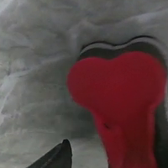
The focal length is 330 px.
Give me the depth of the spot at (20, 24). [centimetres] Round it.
The depth is 13 cm.
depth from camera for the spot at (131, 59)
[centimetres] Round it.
12 cm from the camera.
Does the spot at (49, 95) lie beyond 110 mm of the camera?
Yes
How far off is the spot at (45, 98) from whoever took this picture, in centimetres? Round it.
Depth: 15 cm.
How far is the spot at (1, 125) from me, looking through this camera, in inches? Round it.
6 in or so.
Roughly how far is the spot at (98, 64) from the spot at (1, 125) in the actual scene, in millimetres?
Straight line: 62 mm.
